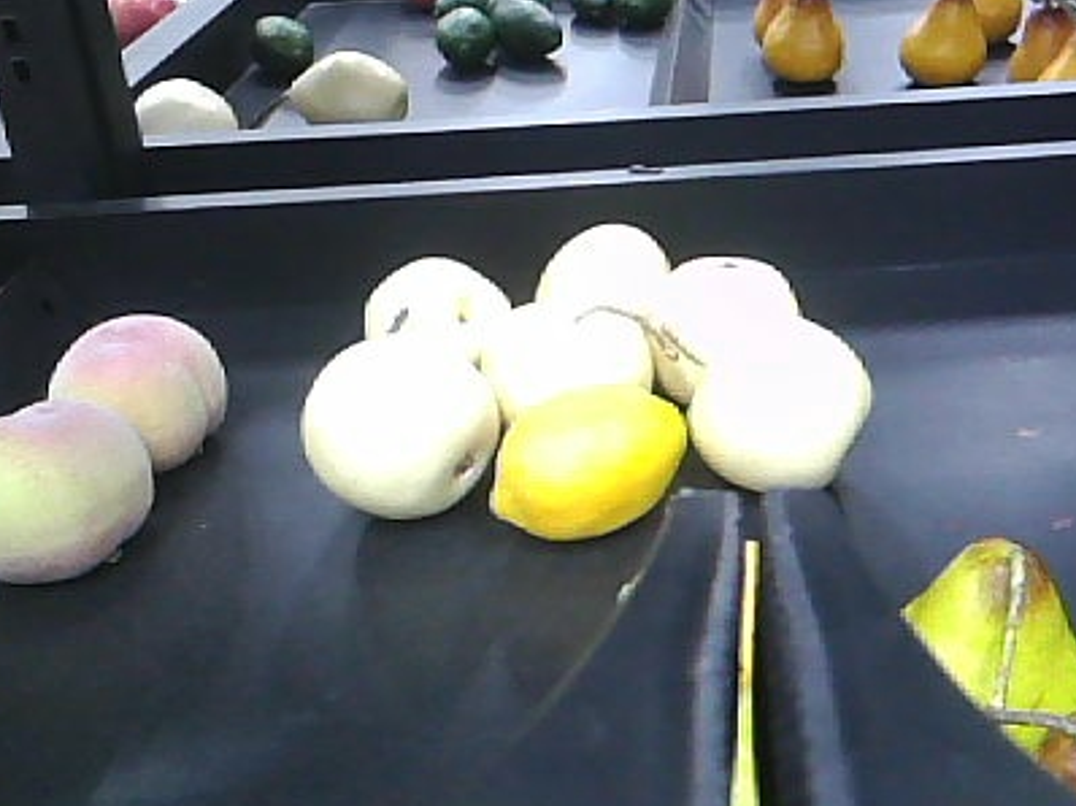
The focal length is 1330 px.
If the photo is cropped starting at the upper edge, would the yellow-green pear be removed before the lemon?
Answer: No.
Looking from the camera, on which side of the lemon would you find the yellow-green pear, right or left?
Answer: Right.
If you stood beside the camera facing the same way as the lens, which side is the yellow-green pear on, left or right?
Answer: Right.
